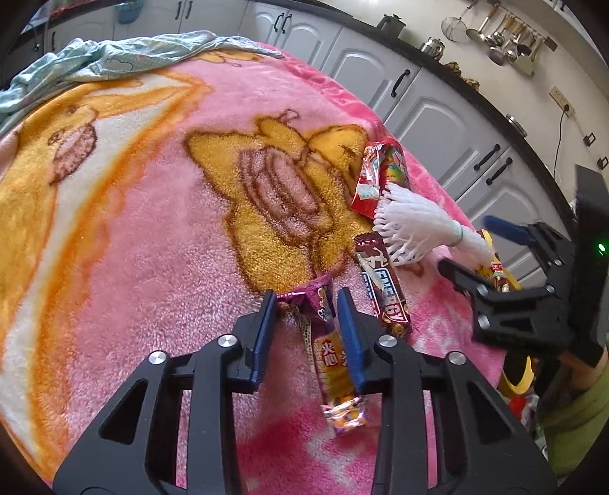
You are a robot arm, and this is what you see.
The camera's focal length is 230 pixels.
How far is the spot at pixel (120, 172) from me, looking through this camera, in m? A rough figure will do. 0.12 m.
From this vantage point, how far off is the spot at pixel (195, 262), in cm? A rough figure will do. Depth: 12 cm.
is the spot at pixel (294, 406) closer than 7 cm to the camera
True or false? False.
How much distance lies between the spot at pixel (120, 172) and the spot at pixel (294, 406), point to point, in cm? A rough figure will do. I get 18 cm.
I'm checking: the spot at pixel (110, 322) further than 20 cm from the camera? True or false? False.
